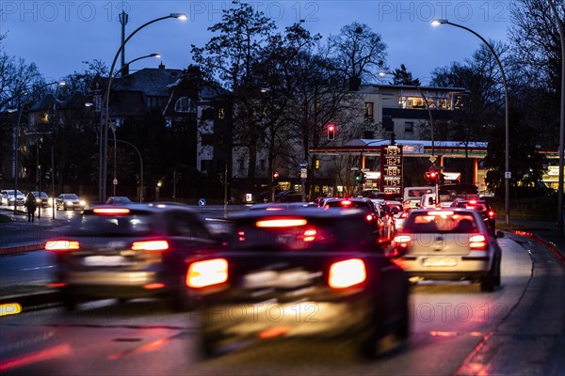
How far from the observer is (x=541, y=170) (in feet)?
204

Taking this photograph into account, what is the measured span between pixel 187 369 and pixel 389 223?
21349mm

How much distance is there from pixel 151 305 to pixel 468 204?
23692 millimetres

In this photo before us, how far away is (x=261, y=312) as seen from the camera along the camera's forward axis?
354 inches

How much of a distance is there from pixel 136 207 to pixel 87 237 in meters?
0.88

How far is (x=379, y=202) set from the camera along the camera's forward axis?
33125mm

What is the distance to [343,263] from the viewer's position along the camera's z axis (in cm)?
898

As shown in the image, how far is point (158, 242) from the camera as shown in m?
12.6

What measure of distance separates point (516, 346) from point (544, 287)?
7.14 meters

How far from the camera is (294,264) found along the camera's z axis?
8992mm

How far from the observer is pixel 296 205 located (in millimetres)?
15797

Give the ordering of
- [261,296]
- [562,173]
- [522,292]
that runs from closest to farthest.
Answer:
1. [261,296]
2. [522,292]
3. [562,173]

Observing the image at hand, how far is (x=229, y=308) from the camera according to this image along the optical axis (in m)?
9.12

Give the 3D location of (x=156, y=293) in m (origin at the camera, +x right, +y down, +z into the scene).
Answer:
(-1.79, 1.51, 12.42)

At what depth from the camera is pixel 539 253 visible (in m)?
27.2

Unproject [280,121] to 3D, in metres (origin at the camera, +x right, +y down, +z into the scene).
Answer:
(-0.18, -5.13, 67.44)

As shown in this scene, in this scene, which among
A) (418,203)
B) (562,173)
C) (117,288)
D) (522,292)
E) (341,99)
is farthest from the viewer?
(341,99)

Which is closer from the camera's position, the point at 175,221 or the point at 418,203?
the point at 175,221

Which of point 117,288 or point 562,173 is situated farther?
point 562,173

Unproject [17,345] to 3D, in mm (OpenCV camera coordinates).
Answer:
(-3122, 1858, 10281)

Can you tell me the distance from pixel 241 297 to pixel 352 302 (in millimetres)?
1151

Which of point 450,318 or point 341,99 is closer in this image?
point 450,318

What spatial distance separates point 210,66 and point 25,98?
14.8 m
